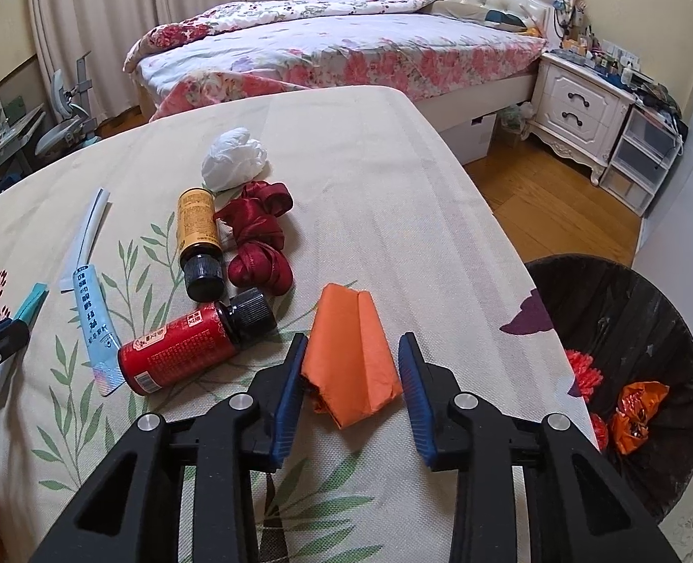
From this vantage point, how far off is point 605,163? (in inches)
44.1 inches.

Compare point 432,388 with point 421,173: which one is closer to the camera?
Point 432,388.

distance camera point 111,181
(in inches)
8.9 inches.

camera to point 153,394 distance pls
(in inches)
4.5 inches.

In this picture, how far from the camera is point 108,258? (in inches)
6.6 inches.

